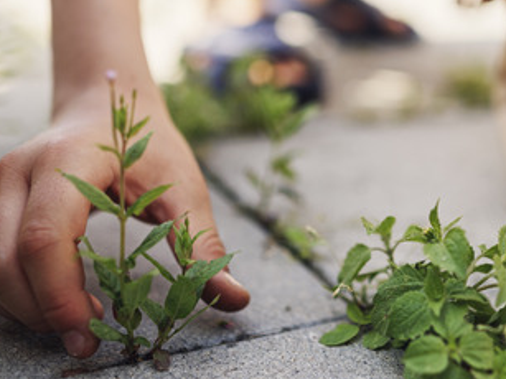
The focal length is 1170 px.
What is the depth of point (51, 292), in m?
0.396
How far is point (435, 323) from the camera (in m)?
0.398
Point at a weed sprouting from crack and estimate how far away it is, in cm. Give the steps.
Pixel: (126, 261)
Opposite edges: (109, 73), (162, 366)
Span in pixels = √((162 - 109)² + (366 - 73)²) = 298 px
Actual span ≈ 10.4 cm
Depth = focal length × actual span / span in pixels = 1170 × 10.4 / 298 = 40.8 cm
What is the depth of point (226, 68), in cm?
74.7
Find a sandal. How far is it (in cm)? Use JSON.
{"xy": [345, 17], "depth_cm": 105.9}
